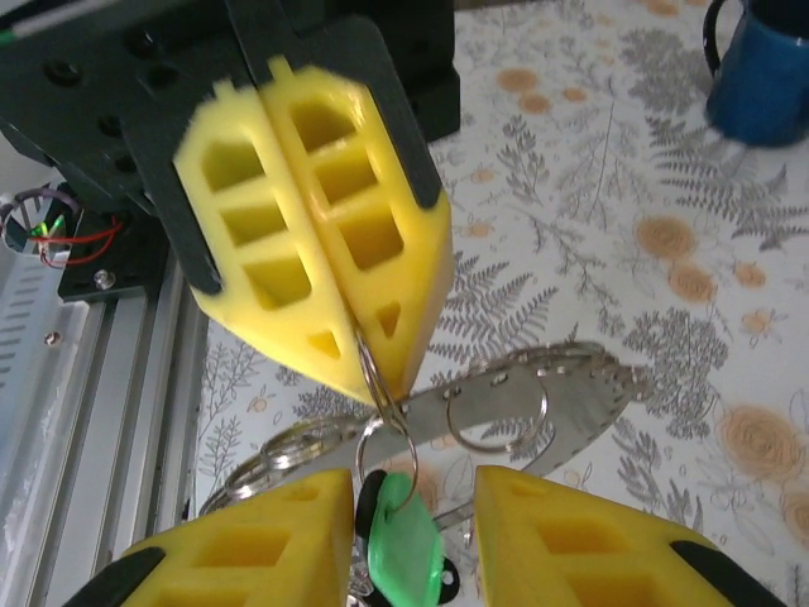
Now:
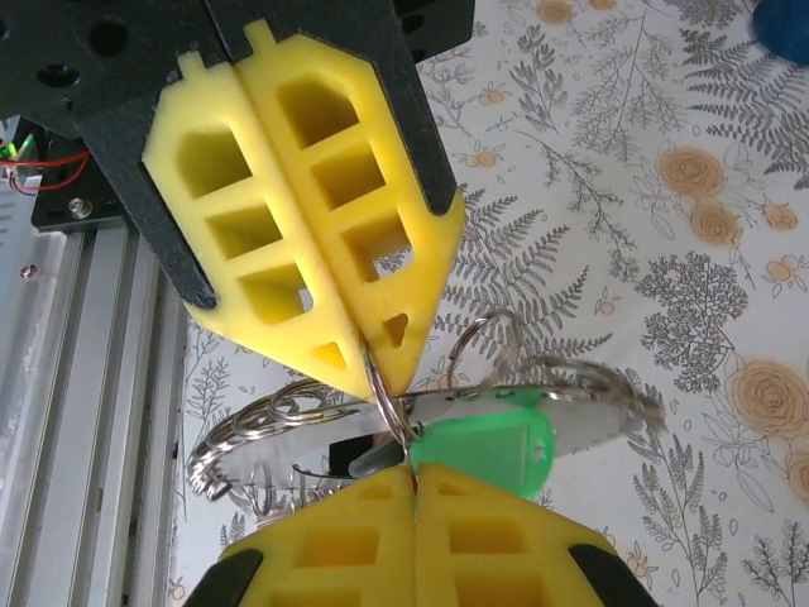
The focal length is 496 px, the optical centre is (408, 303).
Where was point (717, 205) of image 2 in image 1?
[691, 266]
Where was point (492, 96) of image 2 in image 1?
[482, 175]
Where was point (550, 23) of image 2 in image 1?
[530, 113]
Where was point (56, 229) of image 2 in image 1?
[80, 299]
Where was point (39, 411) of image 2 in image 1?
[54, 472]
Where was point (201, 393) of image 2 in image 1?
[213, 451]
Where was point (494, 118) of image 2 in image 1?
[485, 194]
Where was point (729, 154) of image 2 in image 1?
[698, 222]
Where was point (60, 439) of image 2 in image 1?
[72, 499]
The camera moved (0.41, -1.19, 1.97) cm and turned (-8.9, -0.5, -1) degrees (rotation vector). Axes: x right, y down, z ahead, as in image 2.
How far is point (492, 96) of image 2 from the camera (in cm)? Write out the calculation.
Match in image 1: (482, 175)
Lens distortion: small
Corrected for the turn = (482, 175) rotated by (8.9, 0.5, 1) degrees = (494, 90)
Shift in y = 90 − 96 = -6 px, too small to triangulate
Estimated depth ≈ 35.2 cm
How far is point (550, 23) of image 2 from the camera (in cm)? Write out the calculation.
Match in image 1: (530, 113)
Lens distortion: small
Corrected for the turn = (530, 113) rotated by (8.9, 0.5, 1) degrees = (548, 20)
Shift in y = 20 − 23 = -3 px, too small to triangulate
Estimated depth ≈ 38.2 cm
